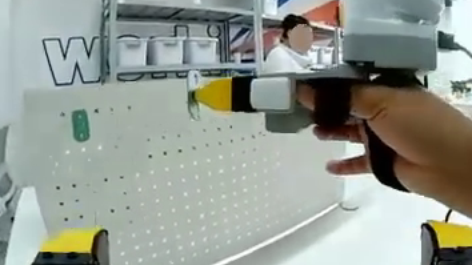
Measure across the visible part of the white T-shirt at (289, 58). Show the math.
Actual size: about 29.1 cm
Opposite edges: (267, 58), (308, 58)
Apparent size = 308 - 267 = 41 px
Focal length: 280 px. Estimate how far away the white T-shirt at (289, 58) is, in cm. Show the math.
Distance = focal length * actual size / apparent size = 280 * 29.1 / 41 = 198.7 cm
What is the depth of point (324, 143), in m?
0.685
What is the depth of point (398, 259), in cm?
45.4
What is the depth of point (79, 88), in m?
0.335
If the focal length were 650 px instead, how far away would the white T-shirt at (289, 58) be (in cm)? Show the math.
Distance = focal length * actual size / apparent size = 650 * 29.1 / 41 = 461.3 cm
